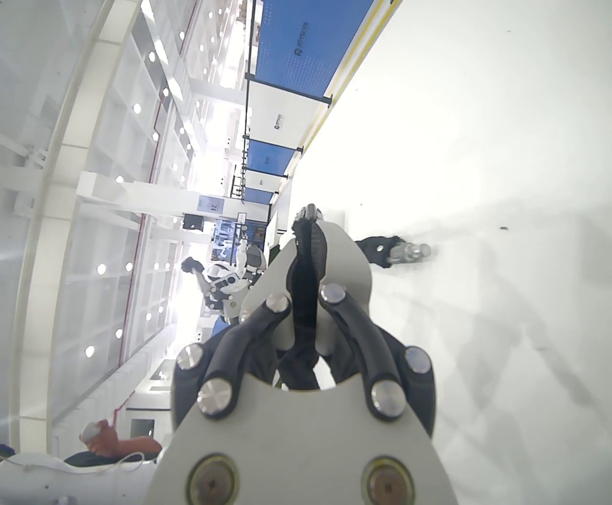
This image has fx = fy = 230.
Query: How far back from the lens is the surface at (x=89, y=217)?
Result: Roughly 391.4 cm.
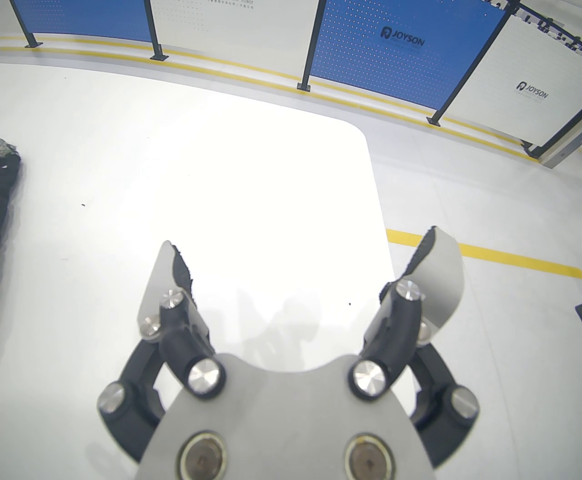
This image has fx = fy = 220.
Query: How far back from the lens is the surface at (x=520, y=334)?
Result: Roughly 106.8 cm.
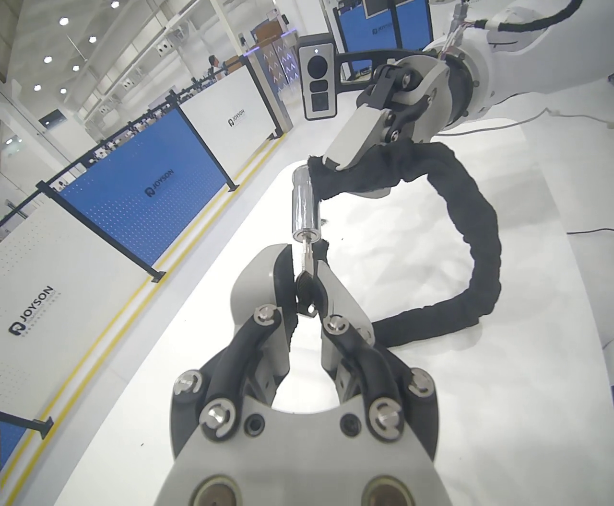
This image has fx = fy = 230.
Query: How far back from the lens is the surface at (x=73, y=223)?
Result: Roughly 172.2 cm.
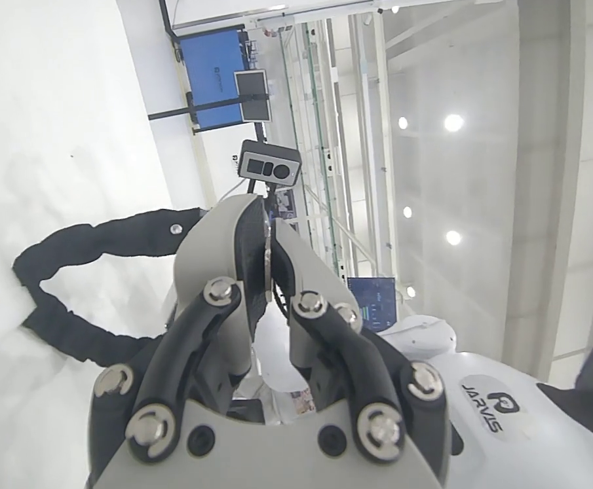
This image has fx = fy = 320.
Query: How far back from the lens is the surface at (x=318, y=53)?
Result: Roughly 481.8 cm.
